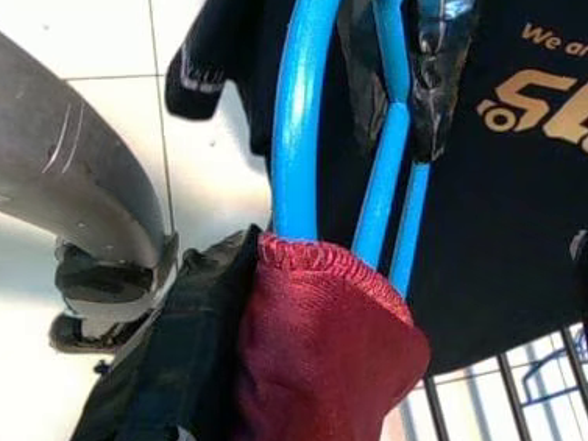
[INFO] depth of the spot at pixel (28, 399) (inches): 32.5
[INFO] camera range to the spot at pixel (91, 208) (inches): 17.1
[INFO] point-to-point distance the spot at pixel (518, 89)–the spot at pixel (28, 399) (inches): 28.2
[INFO] viewer distance to the spot at pixel (245, 321) (inches): 3.3
